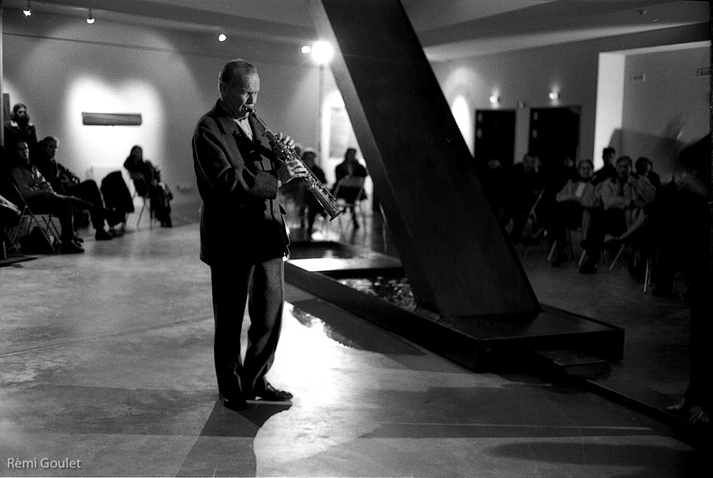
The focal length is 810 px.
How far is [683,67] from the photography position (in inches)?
224

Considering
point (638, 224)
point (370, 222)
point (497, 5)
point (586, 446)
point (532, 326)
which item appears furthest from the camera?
point (370, 222)

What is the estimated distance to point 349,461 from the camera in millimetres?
2998

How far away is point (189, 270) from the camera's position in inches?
224

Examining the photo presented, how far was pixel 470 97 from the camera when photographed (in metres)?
13.4

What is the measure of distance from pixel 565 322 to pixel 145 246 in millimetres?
2504

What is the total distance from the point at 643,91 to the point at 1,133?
7056mm

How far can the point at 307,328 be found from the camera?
16.8 feet

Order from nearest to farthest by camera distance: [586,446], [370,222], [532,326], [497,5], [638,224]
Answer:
[586,446]
[532,326]
[638,224]
[497,5]
[370,222]

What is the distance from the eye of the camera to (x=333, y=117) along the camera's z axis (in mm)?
7000

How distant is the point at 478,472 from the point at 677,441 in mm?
965

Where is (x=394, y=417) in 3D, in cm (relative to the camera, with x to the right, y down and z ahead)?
(16, 77, 349)

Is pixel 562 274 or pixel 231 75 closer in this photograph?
pixel 231 75

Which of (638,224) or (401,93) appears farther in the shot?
(638,224)

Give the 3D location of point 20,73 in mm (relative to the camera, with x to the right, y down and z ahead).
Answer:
(-1663, -818, 3992)

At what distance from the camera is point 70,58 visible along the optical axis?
168 inches

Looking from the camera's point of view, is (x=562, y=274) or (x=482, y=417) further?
(x=562, y=274)

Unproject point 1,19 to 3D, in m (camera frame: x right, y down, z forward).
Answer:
(-1.71, -1.05, 3.87)

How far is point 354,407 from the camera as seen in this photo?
3.62 metres

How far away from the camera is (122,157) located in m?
4.41

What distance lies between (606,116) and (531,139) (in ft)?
5.58

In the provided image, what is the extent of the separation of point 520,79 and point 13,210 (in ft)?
32.3

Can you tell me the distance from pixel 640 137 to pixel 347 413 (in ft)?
26.0
